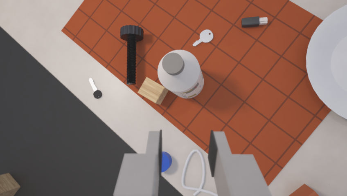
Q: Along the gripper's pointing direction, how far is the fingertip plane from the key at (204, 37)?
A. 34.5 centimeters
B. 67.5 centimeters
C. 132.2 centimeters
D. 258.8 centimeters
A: A
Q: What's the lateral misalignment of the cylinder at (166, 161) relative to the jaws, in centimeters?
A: left: 2.0 centimeters
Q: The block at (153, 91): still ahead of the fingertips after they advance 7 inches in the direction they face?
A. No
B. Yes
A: B
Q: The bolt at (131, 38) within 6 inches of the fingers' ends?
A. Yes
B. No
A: B
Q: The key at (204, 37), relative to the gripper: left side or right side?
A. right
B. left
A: A
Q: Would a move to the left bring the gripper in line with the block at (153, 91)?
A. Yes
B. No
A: A
